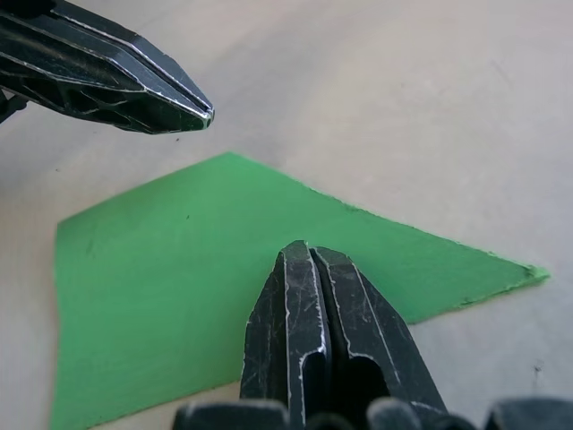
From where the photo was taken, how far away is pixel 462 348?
8.2 cm

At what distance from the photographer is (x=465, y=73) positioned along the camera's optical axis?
0.432ft

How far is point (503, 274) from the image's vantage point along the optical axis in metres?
0.088

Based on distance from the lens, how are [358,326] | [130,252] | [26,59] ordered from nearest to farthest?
[358,326]
[26,59]
[130,252]

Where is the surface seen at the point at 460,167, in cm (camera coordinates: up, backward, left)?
(1.4, -11.0, -5.5)

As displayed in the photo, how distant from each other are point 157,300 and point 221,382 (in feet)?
0.118

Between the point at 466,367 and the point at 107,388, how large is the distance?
9.4 cm

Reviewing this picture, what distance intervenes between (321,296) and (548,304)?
0.057 metres

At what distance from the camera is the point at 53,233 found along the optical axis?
0.479 feet

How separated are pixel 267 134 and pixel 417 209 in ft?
0.217

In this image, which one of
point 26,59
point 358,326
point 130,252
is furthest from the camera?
point 130,252

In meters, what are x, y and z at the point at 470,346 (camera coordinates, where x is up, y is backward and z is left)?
(-0.032, -0.082, -0.044)

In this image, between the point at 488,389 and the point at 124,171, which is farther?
the point at 124,171

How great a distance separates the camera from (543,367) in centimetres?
7.7

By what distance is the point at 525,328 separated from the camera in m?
0.081

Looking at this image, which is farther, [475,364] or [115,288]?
[115,288]

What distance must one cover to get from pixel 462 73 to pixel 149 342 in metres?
0.143

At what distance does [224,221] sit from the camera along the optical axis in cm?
12.2

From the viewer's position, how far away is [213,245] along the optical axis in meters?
0.117

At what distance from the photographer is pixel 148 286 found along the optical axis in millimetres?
115

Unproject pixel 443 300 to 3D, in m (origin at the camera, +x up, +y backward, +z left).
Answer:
(-0.023, -0.089, -0.040)

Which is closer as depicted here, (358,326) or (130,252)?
(358,326)

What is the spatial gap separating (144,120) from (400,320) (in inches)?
3.72
